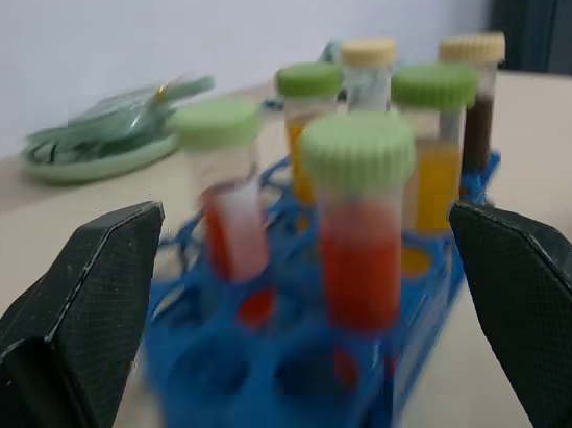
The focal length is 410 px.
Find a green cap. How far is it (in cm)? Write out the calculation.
Location: (358, 151)
Edges: (303, 157), (413, 145)
Size in the image = √((413 - 303)² + (157 - 145)²) = 111 px
Real size ≈ 3.2 cm
Distance from the camera = focal length × real size / size in the image = 410 × 3.2 / 111 = 11.8 cm
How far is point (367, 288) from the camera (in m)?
0.136
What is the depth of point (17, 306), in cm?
6.1
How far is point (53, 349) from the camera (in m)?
0.056
